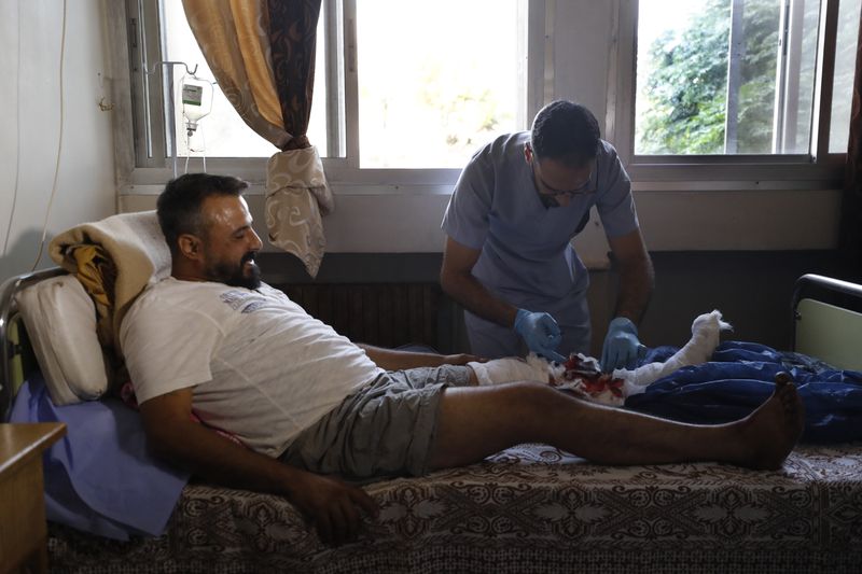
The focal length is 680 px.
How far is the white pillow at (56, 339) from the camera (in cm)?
140.7
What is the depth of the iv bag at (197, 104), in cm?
239.1
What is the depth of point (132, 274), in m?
1.512
